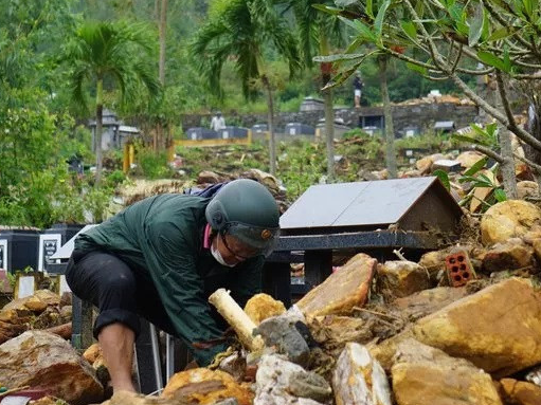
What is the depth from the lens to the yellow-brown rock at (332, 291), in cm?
435.9
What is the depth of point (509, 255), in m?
4.352
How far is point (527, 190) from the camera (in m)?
7.625
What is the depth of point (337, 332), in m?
3.939
